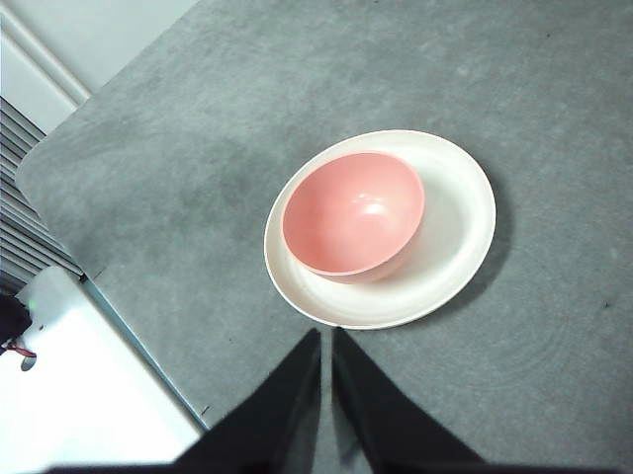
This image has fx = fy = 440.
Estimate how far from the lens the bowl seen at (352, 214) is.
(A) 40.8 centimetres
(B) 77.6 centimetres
(A)
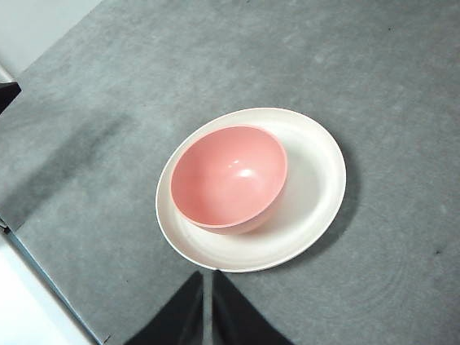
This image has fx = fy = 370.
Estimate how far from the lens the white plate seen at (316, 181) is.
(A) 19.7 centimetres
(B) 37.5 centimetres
(B)
